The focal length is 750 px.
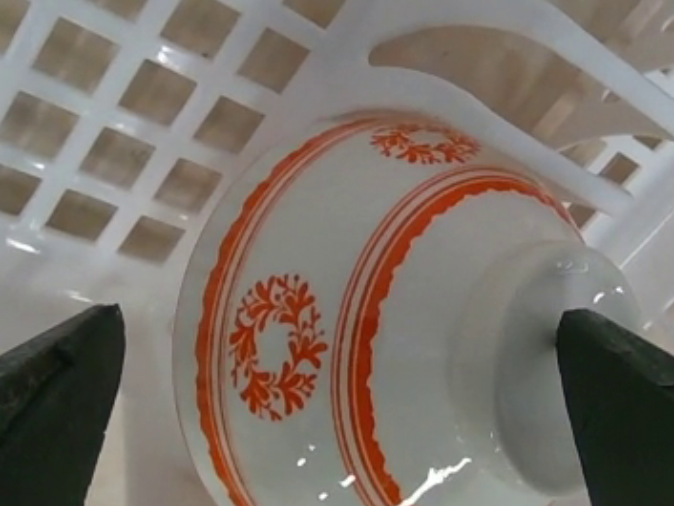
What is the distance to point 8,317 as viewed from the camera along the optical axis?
7.86 inches

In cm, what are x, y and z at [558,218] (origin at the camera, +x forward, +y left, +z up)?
(16.4, -4.9, 0.8)

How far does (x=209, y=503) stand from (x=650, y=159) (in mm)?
169

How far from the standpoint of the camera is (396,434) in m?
0.144

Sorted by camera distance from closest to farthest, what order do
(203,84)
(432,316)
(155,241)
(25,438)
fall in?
(25,438)
(432,316)
(203,84)
(155,241)

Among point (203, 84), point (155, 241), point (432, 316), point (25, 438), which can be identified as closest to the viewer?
point (25, 438)

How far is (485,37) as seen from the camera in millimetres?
198

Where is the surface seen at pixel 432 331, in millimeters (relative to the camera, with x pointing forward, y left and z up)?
(141, -18, -14)

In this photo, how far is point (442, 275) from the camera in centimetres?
14.3

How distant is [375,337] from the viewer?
0.468 feet

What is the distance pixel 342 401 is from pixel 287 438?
0.014 m

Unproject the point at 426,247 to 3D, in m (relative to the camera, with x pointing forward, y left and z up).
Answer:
(0.145, -0.017, 0.001)

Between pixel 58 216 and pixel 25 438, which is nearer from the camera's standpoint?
pixel 25 438

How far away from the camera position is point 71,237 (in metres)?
0.197

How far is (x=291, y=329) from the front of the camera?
14.6 centimetres

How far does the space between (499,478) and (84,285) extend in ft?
0.402

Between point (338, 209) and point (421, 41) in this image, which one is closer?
point (338, 209)

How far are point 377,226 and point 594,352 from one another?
47 millimetres

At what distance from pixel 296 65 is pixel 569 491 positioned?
0.113 meters

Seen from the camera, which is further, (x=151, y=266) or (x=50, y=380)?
(x=151, y=266)

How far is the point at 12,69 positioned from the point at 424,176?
9.3cm

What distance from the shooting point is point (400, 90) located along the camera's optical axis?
0.604ft

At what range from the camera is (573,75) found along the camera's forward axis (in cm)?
21.6
